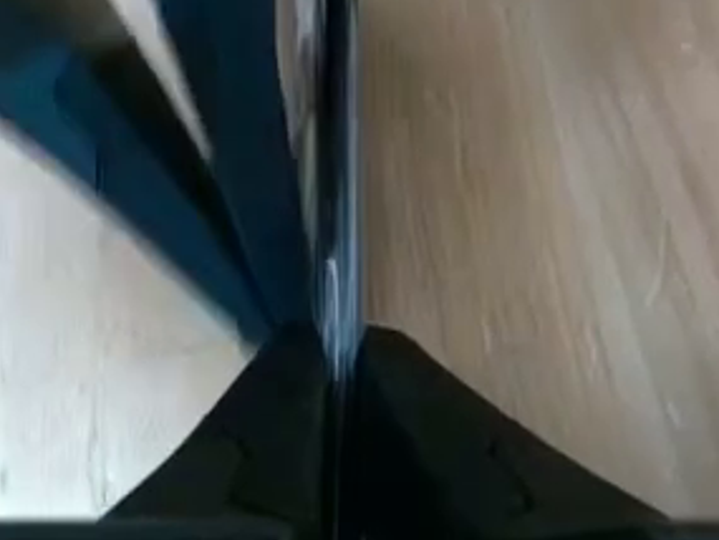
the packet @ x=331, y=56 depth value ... 11 centimetres
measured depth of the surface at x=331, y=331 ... 11 centimetres
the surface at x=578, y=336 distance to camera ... 11 centimetres
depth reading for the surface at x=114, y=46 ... 10 centimetres
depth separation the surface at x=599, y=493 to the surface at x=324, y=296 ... 5 centimetres
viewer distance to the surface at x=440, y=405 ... 8 centimetres
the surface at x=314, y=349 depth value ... 10 centimetres
